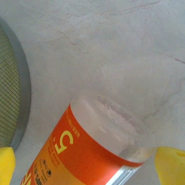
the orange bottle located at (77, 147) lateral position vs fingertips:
4 mm to the left.
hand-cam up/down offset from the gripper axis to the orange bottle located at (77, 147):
10 mm up.
